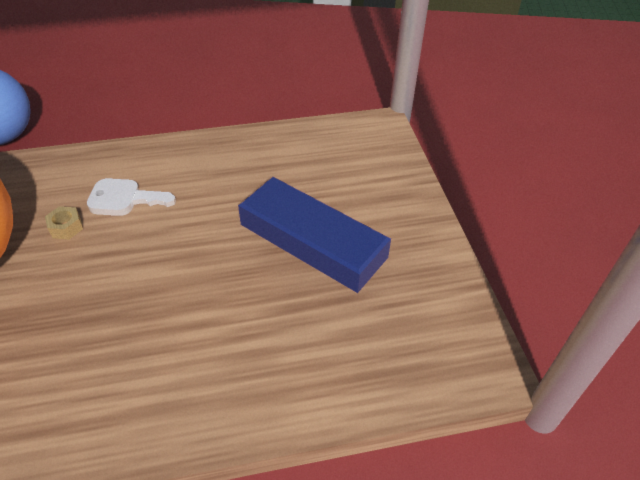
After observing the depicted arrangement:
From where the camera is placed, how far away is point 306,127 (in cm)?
29.7

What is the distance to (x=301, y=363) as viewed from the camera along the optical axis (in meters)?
0.21

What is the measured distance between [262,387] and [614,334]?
0.369 feet

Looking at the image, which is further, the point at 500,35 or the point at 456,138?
the point at 500,35

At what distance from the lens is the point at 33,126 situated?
0.31 m

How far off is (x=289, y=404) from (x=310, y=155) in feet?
0.43

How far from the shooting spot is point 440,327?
0.22 meters

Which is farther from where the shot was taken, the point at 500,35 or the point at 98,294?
the point at 500,35

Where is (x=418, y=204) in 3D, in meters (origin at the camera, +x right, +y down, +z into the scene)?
(0.045, -0.016, 0.260)

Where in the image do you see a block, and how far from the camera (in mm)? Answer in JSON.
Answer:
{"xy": [315, 233], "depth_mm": 228}

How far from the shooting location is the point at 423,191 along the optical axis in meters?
0.27

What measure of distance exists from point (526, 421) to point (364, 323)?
6.7 cm

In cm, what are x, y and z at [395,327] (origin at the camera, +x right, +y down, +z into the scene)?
(2.9, 3.3, 21.6)

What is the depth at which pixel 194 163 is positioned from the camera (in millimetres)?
277

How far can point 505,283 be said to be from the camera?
244 millimetres

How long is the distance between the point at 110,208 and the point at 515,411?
0.18 m

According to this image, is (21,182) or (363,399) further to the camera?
(21,182)

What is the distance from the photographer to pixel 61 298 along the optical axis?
0.733 ft
